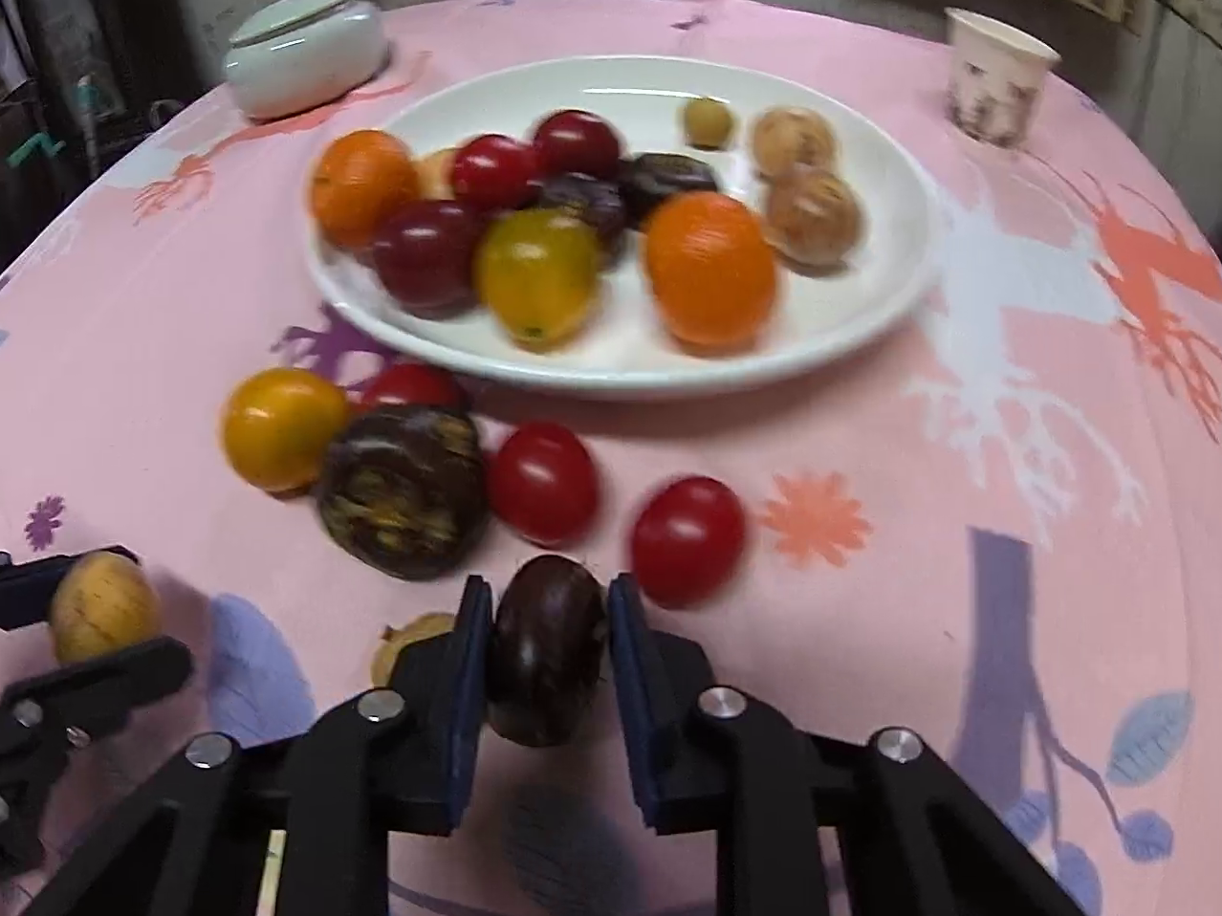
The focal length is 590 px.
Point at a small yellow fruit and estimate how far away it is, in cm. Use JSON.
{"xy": [101, 612], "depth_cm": 11.1}
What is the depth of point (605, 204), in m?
0.200
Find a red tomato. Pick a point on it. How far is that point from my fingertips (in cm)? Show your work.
Where the fingertips would meet: at (558, 607), depth ≈ 12.9 cm
Red tomato: at (691, 530), depth ≈ 13.1 cm
Ahead = object depth - fingertip depth = 13.1 - 12.9 = 0.2 cm
Right of the fingertips ≈ 3.1 cm
Down from the fingertips ≈ -1.7 cm
Straight-line distance = sqrt(ahead^2 + right^2 + down^2) = sqrt(0.2^2 + 3.1^2 + (-1.7)^2) = 3.5 cm
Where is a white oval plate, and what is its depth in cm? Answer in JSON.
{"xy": [627, 348], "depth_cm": 18.5}
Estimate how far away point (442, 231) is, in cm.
17.9
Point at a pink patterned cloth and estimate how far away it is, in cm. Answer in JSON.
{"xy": [1036, 538], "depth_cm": 13.4}
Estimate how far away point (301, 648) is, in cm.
14.8
